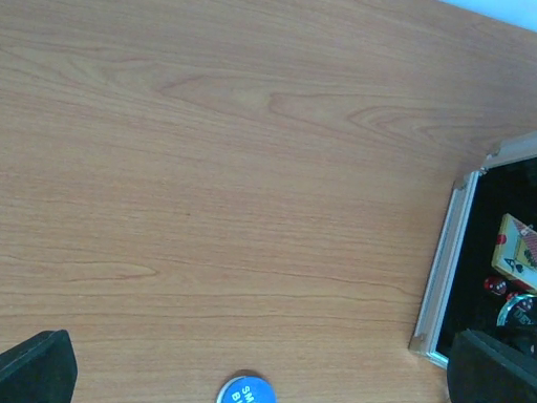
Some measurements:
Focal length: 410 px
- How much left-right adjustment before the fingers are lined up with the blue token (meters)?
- left: 0.011 m
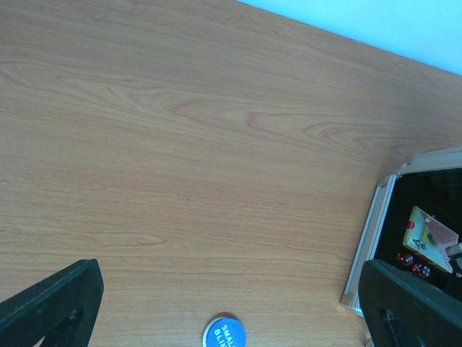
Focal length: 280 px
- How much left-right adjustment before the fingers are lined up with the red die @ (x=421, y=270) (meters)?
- right: 0.283 m
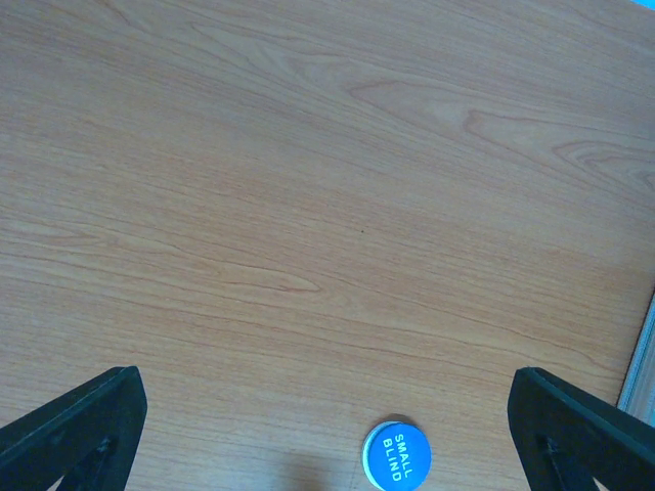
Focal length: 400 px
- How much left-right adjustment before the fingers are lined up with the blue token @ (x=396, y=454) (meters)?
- right: 0.050 m
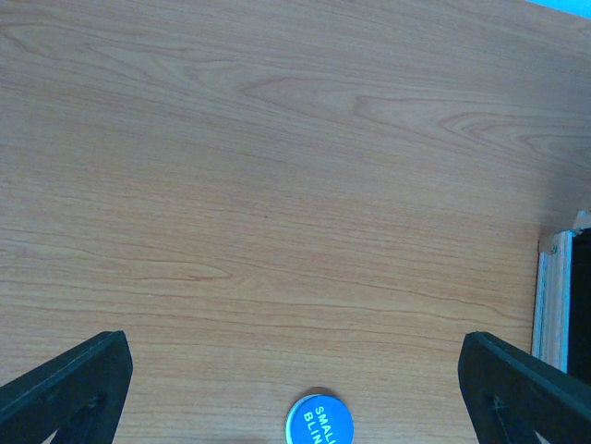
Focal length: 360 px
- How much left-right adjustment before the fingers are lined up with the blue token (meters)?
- right: 0.018 m
